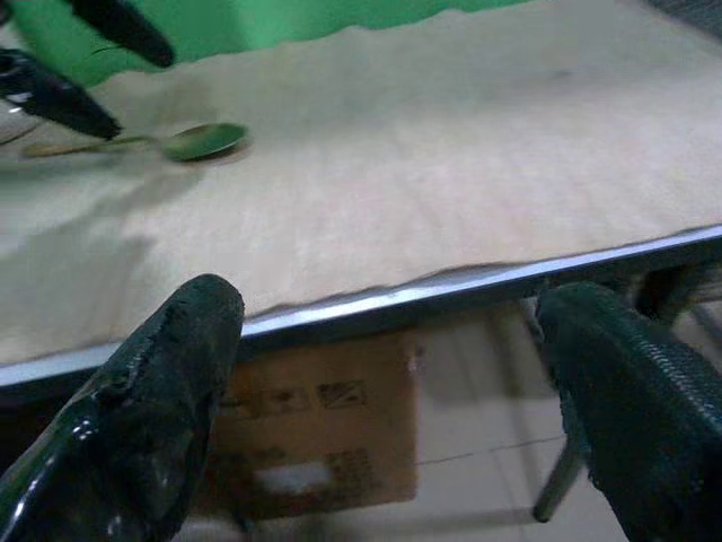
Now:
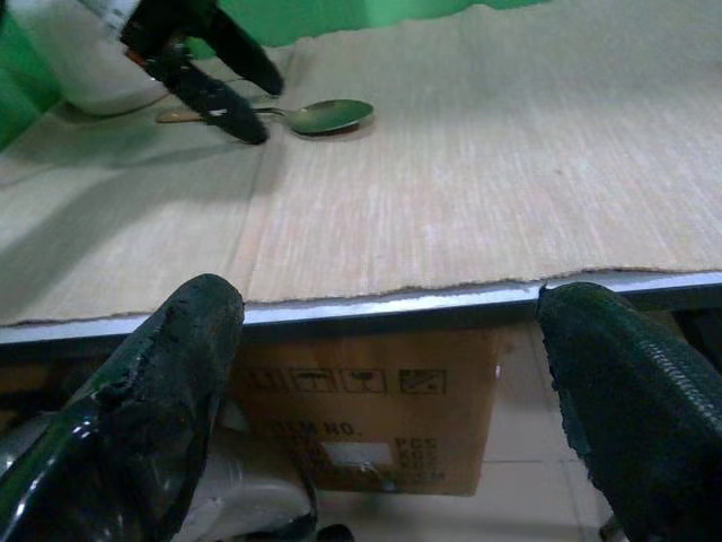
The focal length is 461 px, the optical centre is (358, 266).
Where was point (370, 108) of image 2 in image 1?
[246, 131]
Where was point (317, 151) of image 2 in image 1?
[191, 177]
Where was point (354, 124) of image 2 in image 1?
[230, 148]
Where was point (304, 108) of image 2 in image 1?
[177, 135]
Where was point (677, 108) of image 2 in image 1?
[523, 114]
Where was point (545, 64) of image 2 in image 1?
[411, 79]
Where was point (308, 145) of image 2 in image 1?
[182, 171]
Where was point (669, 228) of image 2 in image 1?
[516, 223]
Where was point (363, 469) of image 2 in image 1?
[301, 491]
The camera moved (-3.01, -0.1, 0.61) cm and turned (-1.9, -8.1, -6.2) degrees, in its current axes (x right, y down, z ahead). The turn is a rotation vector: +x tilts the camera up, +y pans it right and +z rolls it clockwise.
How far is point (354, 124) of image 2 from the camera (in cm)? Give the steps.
Match in image 1: (230, 148)
Lens distortion: small
Without the rotation = (230, 148) rotated by (1.9, 8.1, 6.2) degrees = (311, 125)
Parallax in x = 311 − 354 = -43 px
Pixels from centre = 311 − 358 = -47 px
Depth = (focal length × move right − pixels from centre × move ahead) / parallax = (461 × (-3.01) − (-47) × 0.61) / (-43) = (-1387.61 − (-28.67)) / (-43) = -1358.94 / (-43) = 31.6 cm
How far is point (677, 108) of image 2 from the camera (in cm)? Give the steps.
Match in image 1: (523, 114)
Lens distortion: small
Without the rotation = (523, 114) rotated by (1.9, 8.1, 6.2) degrees = (621, 110)
Parallax in x = 621 − 677 = -56 px
Pixels from centre = 621 − 358 = 263 px
Depth = (focal length × move right − pixels from centre × move ahead) / parallax = (461 × (-3.01) − 263 × 0.61) / (-56) = (-1387.61 − 160.43) / (-56) = -1548.04 / (-56) = 27.6 cm
